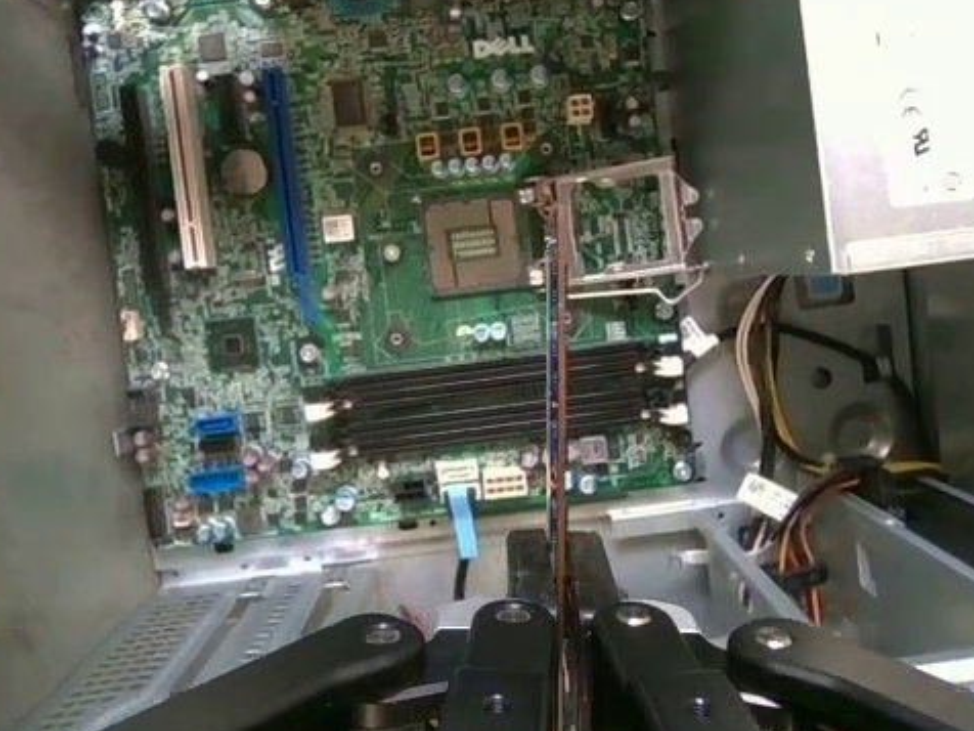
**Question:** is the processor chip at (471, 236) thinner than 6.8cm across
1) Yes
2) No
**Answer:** 1)

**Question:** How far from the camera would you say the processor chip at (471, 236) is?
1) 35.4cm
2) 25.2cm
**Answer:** 1)

